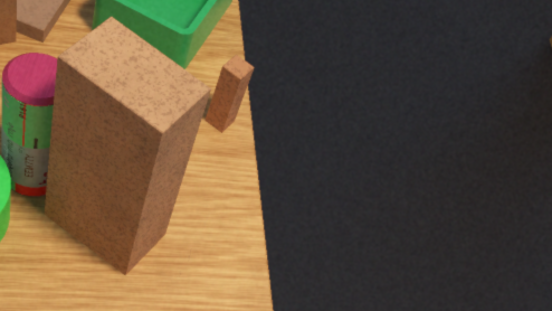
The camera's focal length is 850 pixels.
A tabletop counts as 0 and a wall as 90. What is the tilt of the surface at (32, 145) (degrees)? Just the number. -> 90
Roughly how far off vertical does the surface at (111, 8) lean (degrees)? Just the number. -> 0
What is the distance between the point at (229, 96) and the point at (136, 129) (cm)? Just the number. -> 23
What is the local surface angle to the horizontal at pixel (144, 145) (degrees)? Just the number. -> 90
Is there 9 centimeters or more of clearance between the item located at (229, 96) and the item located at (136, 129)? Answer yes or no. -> Yes
